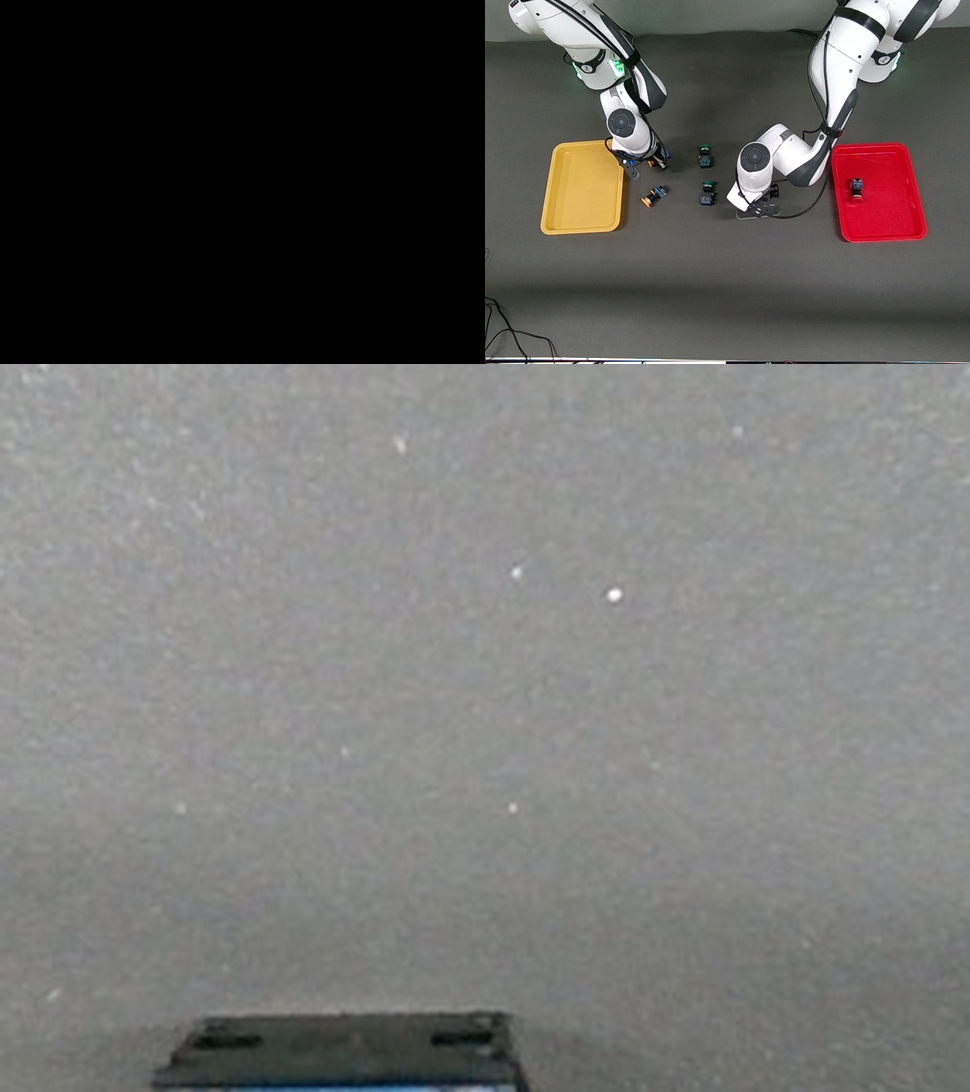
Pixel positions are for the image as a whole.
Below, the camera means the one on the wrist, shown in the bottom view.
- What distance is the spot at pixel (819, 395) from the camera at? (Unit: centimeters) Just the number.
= 15.1
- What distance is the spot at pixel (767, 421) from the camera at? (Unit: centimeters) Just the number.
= 15.1
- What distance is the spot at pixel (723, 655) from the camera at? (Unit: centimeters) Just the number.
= 15.2
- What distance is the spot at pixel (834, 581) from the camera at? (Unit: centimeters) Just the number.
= 15.1
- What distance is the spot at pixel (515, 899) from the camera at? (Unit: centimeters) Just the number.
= 15.2
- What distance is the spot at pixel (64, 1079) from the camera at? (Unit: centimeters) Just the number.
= 15.2
